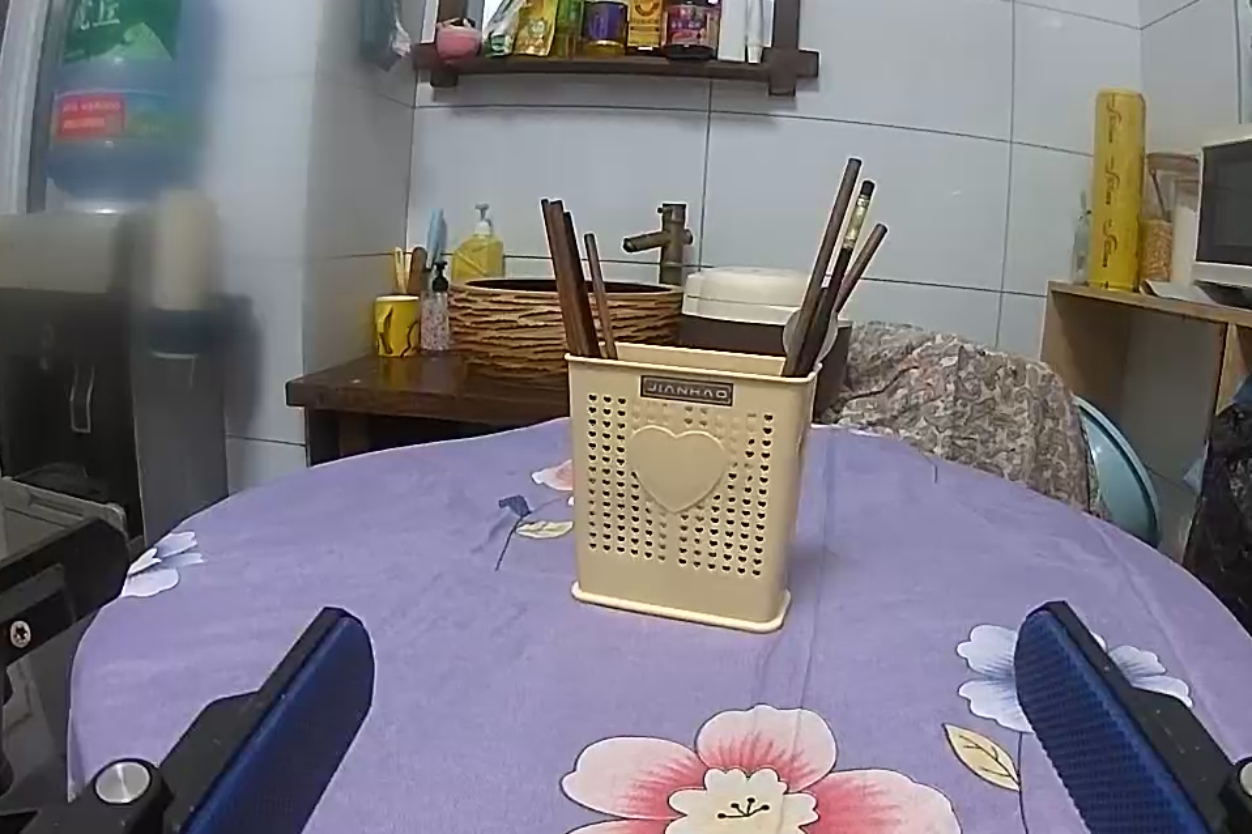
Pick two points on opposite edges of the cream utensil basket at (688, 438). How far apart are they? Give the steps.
True size: about 13.3 cm
Edge pixels: (574, 470), (798, 498)
Apparent size = sqrt((798 - 574)^2 + (498 - 470)^2) = 226 px
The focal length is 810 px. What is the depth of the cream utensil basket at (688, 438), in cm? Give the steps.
Distance from the camera = focal length * true size / apparent size = 810 * 13.3 / 226 = 47.7 cm
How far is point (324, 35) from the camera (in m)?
1.087
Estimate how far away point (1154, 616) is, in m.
0.463
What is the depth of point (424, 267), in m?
1.468
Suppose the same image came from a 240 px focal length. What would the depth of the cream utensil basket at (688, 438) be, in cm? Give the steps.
Distance from the camera = focal length * true size / apparent size = 240 * 13.3 / 226 = 14.1 cm
